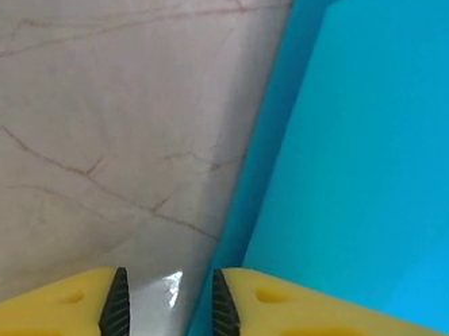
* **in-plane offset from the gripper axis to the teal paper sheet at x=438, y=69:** right 56 millimeters, up 29 millimeters
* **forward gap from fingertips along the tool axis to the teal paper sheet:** 32 millimeters
